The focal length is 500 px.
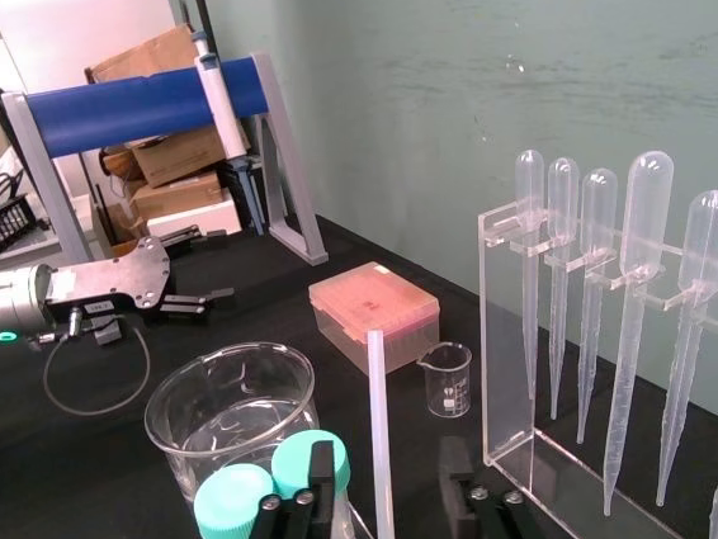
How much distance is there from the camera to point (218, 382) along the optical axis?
319mm

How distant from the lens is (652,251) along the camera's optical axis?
19.8cm

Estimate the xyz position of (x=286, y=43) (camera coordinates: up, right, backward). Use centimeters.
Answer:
(62.4, -20.2, -139.5)

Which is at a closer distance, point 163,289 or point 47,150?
point 163,289

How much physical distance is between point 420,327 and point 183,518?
246 mm

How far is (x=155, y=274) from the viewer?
0.417 m

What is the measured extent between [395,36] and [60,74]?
1938mm

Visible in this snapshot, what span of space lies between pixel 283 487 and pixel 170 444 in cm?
9.4

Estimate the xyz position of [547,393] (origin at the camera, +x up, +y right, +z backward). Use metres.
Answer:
(-0.102, 0.154, -0.406)

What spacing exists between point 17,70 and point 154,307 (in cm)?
235.9

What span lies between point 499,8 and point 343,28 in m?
0.474

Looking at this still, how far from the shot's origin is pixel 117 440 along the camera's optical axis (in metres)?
0.426

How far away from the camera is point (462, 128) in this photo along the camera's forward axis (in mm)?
885

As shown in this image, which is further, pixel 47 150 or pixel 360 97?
pixel 360 97

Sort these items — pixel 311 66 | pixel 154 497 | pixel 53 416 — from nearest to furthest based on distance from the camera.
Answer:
1. pixel 154 497
2. pixel 53 416
3. pixel 311 66

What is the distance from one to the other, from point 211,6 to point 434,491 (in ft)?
6.404

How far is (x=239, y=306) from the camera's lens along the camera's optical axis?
618 mm

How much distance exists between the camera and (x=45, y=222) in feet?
4.082

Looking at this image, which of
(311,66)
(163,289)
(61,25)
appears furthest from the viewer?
(61,25)

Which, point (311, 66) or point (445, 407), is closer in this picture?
point (445, 407)

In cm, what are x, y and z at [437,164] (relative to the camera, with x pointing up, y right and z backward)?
(20.6, 15.3, -98.6)

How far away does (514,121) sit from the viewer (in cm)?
77.7

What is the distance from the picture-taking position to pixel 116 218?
2.368 metres
